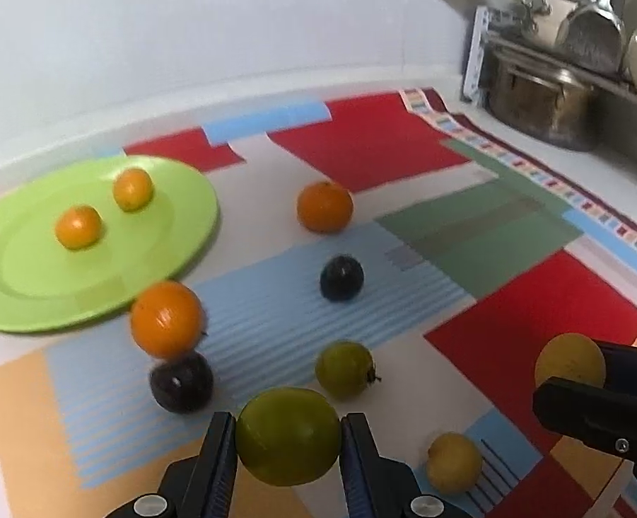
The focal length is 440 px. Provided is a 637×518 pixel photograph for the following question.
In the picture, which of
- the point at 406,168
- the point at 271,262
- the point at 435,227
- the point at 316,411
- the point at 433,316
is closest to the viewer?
the point at 316,411

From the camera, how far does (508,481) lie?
17.3cm

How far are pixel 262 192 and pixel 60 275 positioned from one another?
178mm

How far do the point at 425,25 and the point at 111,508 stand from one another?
2.154 ft

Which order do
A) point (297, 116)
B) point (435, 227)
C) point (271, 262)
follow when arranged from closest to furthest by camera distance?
point (271, 262) → point (435, 227) → point (297, 116)

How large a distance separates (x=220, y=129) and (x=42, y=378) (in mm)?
320

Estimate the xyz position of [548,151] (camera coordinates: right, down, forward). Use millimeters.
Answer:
(318, -156, 530)

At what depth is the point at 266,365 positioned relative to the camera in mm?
222

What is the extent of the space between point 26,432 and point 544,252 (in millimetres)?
385

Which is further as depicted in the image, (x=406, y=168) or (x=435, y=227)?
(x=406, y=168)

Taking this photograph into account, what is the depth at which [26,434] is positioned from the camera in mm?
172

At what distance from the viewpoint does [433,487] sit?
0.554 ft

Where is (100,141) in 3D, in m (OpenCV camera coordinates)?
(-0.213, -0.123, 0.383)

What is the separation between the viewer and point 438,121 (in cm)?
54.6

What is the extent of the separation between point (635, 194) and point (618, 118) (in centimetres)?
22.7

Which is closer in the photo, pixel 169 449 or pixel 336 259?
pixel 169 449

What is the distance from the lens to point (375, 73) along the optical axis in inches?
21.68

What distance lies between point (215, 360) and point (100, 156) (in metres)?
0.28

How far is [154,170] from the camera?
35.6 centimetres

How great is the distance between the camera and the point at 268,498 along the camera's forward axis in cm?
16.4

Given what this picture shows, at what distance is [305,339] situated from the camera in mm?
238

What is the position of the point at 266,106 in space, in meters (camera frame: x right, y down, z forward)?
(-0.057, -0.176, 0.475)

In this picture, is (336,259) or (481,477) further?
(336,259)
